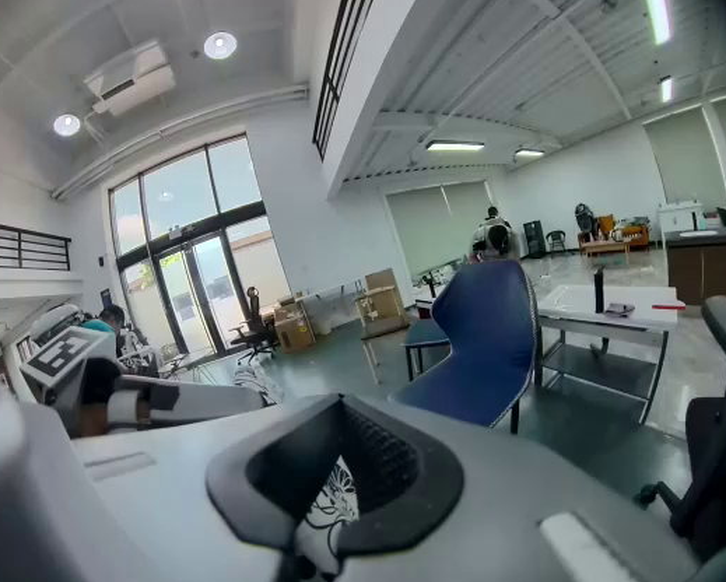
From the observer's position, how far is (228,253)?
3497 mm

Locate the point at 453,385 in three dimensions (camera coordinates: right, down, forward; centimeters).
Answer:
(34.3, 34.9, 72.7)

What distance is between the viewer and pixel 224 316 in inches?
138.71

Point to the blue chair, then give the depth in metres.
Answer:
[487,340], 0.728 metres

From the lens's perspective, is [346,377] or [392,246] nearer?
[346,377]

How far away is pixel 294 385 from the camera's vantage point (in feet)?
6.435

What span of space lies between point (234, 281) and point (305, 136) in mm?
3201

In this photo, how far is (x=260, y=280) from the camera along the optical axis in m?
3.690

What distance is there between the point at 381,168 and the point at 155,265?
478.5 cm

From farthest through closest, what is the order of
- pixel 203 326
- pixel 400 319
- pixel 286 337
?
pixel 203 326, pixel 286 337, pixel 400 319

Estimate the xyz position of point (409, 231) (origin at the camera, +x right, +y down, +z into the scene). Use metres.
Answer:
(0.983, -1.253, 4.377)

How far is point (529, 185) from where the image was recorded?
4.219 meters

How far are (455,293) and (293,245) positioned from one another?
3.351m

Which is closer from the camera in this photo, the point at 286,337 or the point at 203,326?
the point at 286,337

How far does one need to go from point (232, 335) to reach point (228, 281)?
3.367 ft

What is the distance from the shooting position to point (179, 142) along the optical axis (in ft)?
8.911

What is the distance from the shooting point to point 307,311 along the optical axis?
339.4 centimetres

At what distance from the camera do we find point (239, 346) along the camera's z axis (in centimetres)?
355.1
